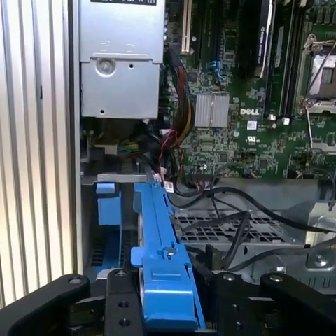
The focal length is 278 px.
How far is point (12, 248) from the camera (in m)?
0.433
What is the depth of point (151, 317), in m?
0.094
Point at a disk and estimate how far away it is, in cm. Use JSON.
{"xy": [164, 280], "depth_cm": 10.4}
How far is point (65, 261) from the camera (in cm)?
43.7
